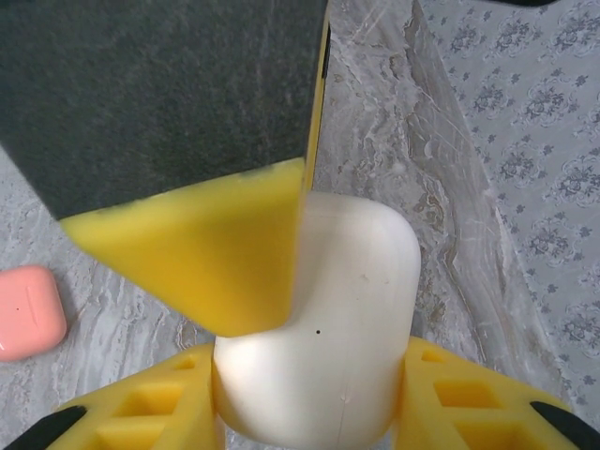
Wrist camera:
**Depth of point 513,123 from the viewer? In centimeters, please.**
In this image, the depth of point 513,123 is roughly 52.4 centimeters.

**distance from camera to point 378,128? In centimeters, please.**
Along the camera's viewing axis, point 378,128 is 47.5 centimeters out.

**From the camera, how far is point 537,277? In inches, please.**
The camera sees point 537,277 at a depth of 19.8 inches.

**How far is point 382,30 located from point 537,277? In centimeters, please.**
As the crow flies, point 382,30 to point 537,277 is 42.8 centimeters.

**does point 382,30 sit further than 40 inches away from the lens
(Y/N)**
N

